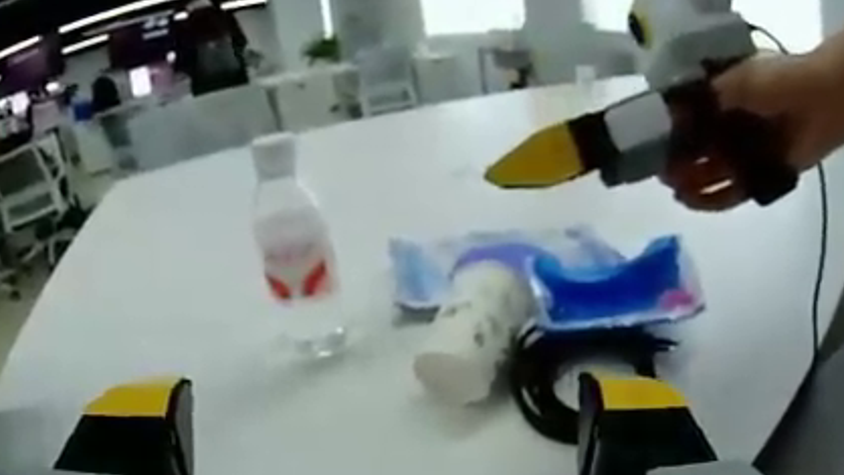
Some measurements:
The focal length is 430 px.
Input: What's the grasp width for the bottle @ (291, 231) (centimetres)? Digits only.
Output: 5.0
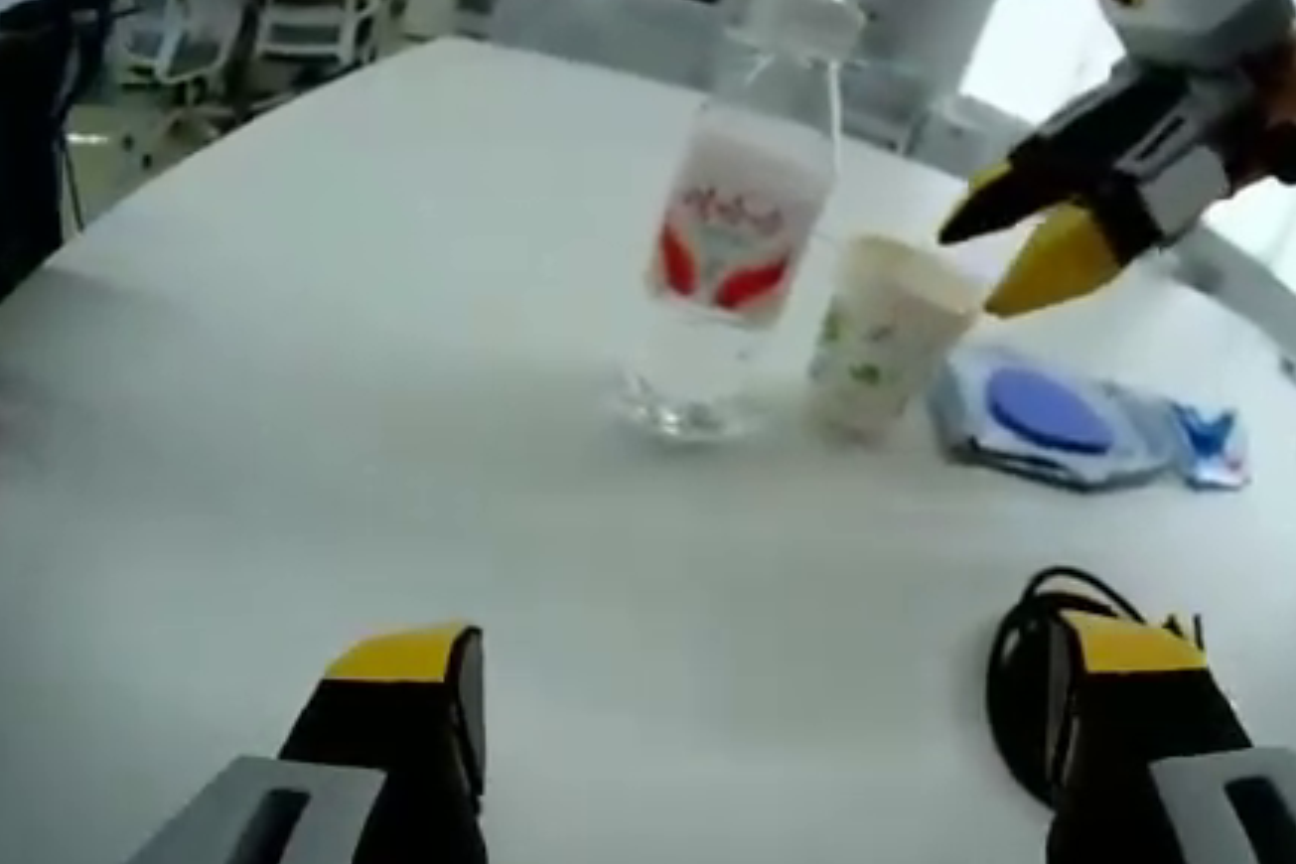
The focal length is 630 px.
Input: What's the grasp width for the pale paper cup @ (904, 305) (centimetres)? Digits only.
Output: 5.7
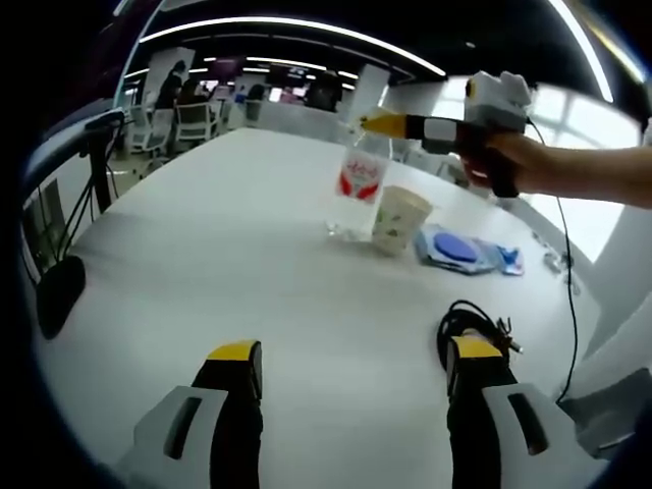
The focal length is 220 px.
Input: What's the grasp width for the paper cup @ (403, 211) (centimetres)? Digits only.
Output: 5.5
